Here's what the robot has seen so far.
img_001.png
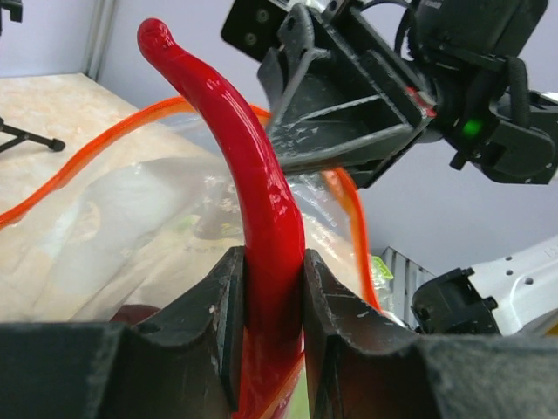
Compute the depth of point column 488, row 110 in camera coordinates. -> 10.1 inches
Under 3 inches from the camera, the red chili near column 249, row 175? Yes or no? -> No
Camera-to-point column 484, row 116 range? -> 10.2 inches
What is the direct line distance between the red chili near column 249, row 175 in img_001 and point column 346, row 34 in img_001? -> 5.7 inches
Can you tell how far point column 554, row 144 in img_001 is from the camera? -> 10.7 inches
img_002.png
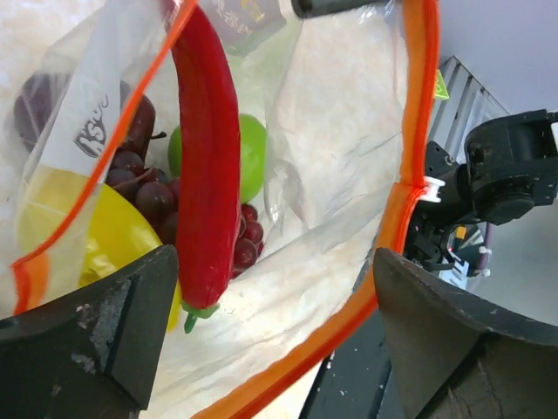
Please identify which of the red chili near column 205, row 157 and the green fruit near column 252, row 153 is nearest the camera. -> The red chili
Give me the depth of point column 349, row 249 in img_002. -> 15.0 inches
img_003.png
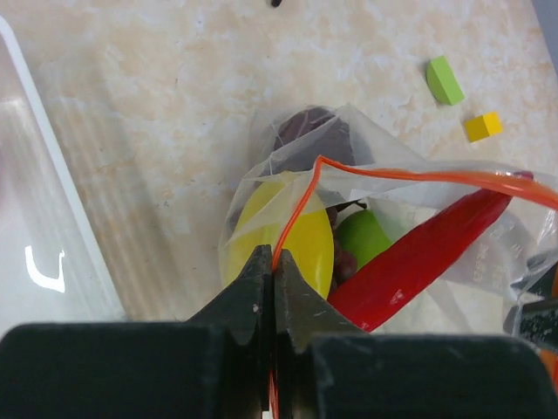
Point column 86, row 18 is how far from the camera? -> 11.2 inches
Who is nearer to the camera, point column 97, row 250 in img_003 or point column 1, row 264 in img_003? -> Point column 97, row 250 in img_003
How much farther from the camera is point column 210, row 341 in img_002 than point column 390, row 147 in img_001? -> 4.1 inches
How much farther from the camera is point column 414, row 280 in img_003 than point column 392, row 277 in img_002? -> 1.0 inches
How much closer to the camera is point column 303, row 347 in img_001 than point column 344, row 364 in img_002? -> 7.9 inches
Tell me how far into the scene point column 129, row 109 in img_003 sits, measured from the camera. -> 11.3 inches
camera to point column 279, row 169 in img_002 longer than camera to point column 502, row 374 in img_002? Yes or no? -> Yes
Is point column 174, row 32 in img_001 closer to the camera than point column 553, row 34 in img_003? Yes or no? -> No
